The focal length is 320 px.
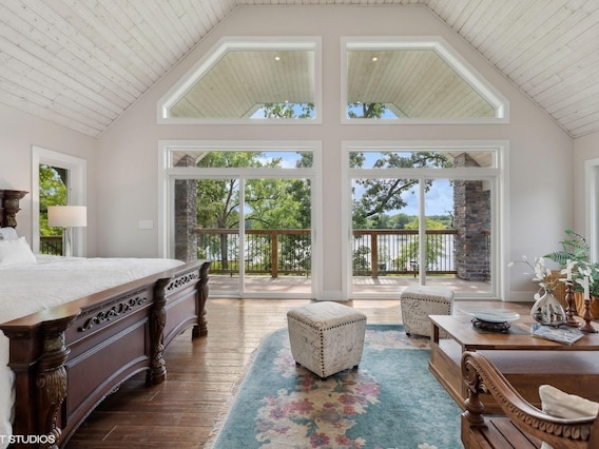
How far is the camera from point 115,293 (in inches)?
69.9

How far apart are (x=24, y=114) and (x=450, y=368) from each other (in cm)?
498

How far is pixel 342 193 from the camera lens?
468 cm

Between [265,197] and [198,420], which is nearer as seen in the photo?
[198,420]

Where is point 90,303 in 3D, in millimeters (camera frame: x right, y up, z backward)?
(-1010, -380, -1548)

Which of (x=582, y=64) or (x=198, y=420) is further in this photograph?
(x=582, y=64)

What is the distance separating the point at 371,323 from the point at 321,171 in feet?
7.38

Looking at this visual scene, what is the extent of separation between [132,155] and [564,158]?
6.39 m

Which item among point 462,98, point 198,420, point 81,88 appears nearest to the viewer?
point 198,420

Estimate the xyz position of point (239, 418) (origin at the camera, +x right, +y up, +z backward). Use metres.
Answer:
(-0.35, -1.15, -1.87)

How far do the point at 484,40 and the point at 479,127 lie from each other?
1.13 metres

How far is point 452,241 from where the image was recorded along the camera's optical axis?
4.79 metres

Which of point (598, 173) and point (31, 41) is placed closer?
point (31, 41)

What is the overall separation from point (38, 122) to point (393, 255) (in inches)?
198

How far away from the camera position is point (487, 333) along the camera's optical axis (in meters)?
2.14

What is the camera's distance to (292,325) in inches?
97.5

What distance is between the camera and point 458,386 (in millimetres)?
2041

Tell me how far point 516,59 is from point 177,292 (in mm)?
4967

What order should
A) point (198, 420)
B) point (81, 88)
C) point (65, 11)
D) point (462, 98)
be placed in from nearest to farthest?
point (198, 420) → point (65, 11) → point (81, 88) → point (462, 98)

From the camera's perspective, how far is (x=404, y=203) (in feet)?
15.8

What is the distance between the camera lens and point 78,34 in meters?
3.34

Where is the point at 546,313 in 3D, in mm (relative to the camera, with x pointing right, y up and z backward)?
(1760, -633, -2221)

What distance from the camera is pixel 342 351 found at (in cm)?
234
